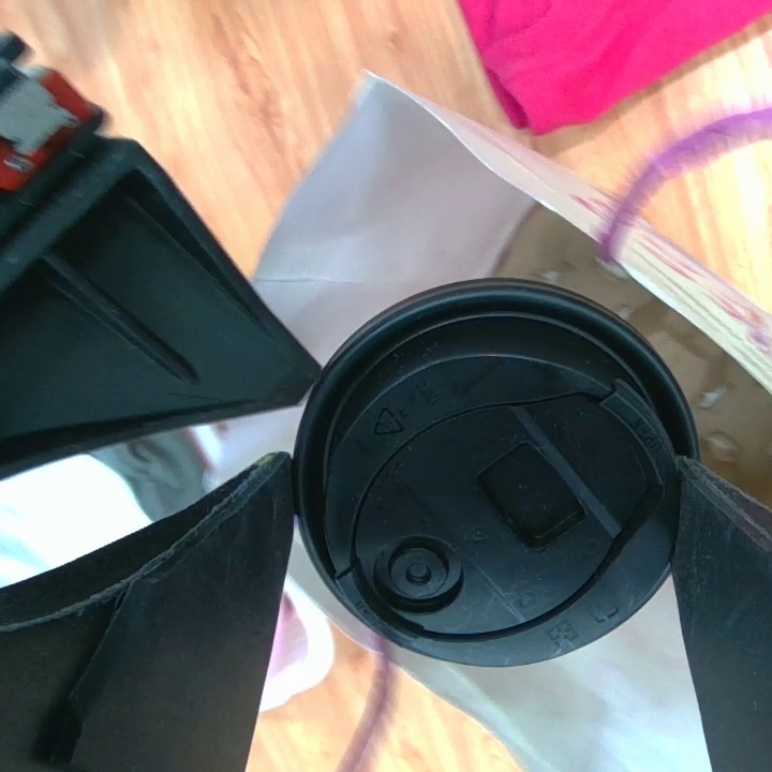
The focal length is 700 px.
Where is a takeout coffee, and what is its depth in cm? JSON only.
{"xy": [486, 515], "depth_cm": 13.7}
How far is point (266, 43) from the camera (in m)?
0.45
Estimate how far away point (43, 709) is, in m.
0.06
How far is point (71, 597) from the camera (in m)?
0.08
